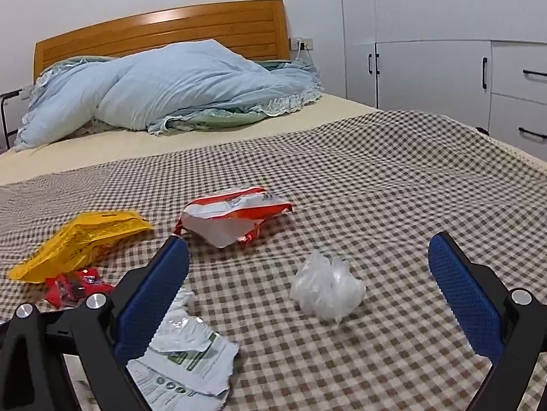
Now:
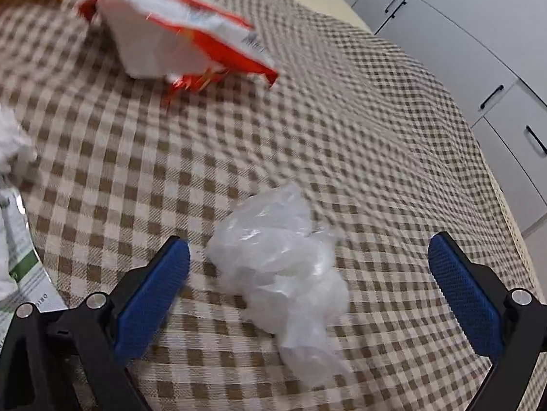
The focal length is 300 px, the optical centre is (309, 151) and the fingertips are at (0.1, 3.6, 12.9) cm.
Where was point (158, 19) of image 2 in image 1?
[216, 216]
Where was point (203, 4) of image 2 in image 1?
[232, 194]
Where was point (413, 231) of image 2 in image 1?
[427, 233]
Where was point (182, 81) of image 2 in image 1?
[246, 237]
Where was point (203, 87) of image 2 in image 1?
[259, 234]
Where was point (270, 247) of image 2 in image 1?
[314, 280]
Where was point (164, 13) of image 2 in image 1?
[217, 212]
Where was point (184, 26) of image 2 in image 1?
[230, 212]
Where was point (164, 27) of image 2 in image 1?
[221, 218]
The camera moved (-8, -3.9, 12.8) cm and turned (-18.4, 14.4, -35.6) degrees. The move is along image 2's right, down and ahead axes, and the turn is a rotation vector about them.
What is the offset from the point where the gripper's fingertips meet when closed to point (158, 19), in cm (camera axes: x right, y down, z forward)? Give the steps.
Match in image 1: (216, 216)
Lens distortion: too large to triangulate
Estimated depth ≈ 13.6 cm
Right of the camera ≈ -8.2 cm
Down from the camera ≈ -7.1 cm
From the fingertips = (right, down, depth) − fingertips = (-8.2, -7.1, 13.6) − (0.1, 3.6, 12.9) = (-8.3, -10.7, 0.7) cm
If I closed now, would that point be between the fingertips? no
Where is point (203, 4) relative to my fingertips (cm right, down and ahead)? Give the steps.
Match in image 1: (232, 194)
Lens distortion: too large to triangulate
Estimated depth ≈ 17.3 cm
Right of the camera ≈ -7.1 cm
Down from the camera ≈ -9.7 cm
From the fingertips = (right, down, depth) − fingertips = (-7.1, -9.7, 17.3) − (0.1, 3.6, 12.9) = (-7.2, -13.3, 4.4) cm
If I closed now, would that point be between the fingertips? no
